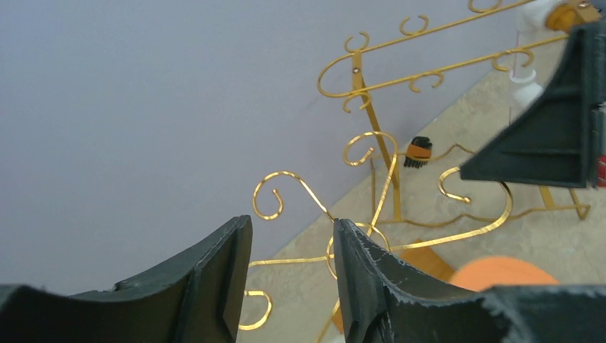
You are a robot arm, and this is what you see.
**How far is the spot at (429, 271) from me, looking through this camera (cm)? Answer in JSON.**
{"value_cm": 52.1}

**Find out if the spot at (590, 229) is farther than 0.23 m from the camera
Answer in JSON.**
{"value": true}

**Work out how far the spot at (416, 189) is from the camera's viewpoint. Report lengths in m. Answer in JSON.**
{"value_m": 0.632}

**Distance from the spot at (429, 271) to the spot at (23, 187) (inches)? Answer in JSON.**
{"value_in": 23.3}

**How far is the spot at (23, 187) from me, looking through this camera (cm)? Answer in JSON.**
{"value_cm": 36.9}

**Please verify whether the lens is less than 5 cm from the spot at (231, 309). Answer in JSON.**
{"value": false}

